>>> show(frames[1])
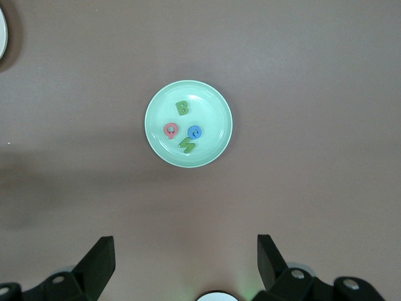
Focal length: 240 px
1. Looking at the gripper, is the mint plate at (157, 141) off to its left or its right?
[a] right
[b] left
b
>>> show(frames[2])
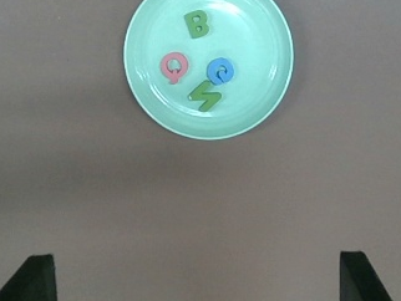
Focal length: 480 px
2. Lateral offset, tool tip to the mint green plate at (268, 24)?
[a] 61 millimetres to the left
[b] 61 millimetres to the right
b
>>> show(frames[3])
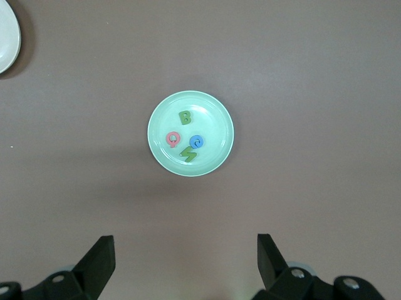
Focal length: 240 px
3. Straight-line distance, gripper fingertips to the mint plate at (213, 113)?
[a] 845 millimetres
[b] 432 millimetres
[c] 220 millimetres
b
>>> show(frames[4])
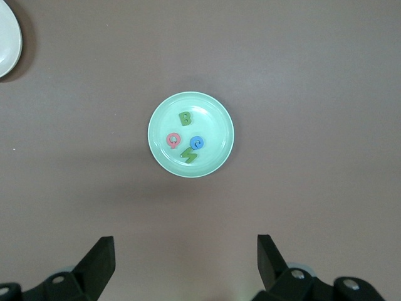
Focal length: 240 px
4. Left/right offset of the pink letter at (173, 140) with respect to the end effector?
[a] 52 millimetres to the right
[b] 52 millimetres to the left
b
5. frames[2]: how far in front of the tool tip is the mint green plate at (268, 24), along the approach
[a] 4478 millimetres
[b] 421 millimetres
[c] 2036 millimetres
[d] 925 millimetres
b
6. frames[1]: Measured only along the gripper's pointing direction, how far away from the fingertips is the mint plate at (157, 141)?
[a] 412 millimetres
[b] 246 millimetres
a
